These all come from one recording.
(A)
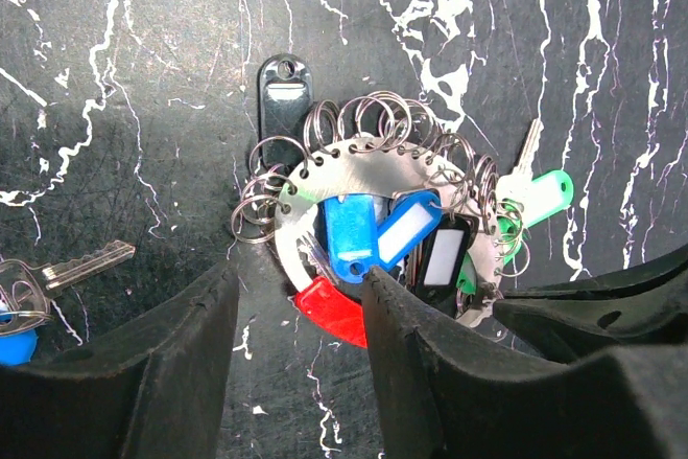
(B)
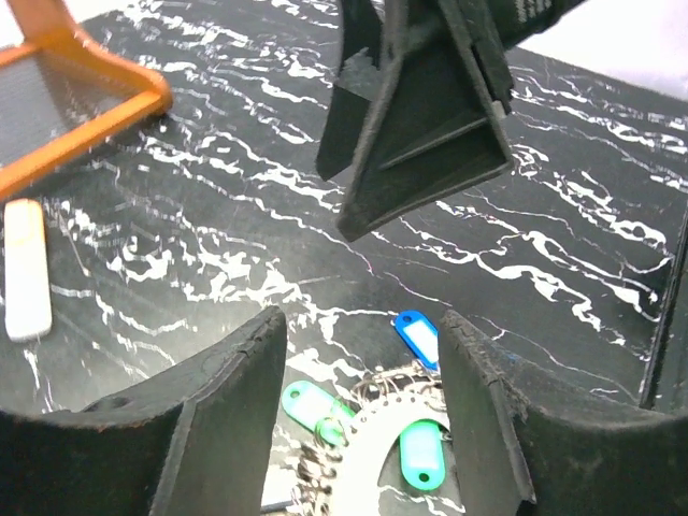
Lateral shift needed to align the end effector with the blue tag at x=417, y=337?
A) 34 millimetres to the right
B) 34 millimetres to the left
A
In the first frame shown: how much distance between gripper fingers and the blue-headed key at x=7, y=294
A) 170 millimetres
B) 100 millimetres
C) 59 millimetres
B
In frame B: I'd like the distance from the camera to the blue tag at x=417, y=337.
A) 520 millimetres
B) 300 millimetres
B
